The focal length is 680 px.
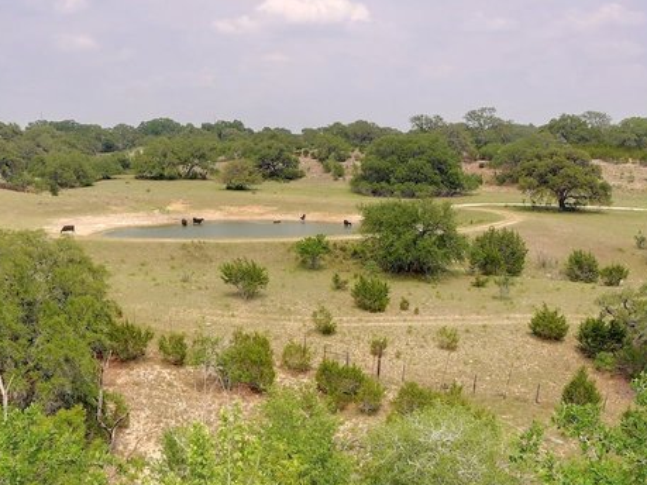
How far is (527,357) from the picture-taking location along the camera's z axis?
113ft

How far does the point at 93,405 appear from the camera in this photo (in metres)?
26.7

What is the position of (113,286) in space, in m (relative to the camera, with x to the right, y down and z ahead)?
(-13.43, 3.11, 42.51)

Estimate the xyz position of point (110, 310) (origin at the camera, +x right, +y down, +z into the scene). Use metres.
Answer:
(-9.56, 3.24, 29.70)

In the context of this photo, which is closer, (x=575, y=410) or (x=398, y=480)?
(x=575, y=410)

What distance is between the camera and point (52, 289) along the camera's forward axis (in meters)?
26.7

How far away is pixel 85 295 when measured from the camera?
26.7 m

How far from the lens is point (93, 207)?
235 ft

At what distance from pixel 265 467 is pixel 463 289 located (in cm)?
3777

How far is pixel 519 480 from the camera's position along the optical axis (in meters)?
19.2

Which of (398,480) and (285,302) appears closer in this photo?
(398,480)

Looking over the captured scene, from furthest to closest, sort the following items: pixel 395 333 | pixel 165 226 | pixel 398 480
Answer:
pixel 165 226, pixel 395 333, pixel 398 480

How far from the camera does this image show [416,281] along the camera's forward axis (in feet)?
157

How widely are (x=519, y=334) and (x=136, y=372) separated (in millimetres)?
20204

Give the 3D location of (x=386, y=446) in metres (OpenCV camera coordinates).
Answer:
(1.81, 6.10, 19.47)

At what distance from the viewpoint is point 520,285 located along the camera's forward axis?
46293 millimetres

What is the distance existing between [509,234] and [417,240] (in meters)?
8.11

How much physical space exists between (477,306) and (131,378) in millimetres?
21641

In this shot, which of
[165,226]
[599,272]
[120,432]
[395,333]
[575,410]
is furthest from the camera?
[165,226]

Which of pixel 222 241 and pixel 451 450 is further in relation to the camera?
pixel 222 241

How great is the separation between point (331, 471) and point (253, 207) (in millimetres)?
64231

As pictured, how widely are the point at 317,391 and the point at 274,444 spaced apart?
1840 centimetres

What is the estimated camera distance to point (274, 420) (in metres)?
17.0
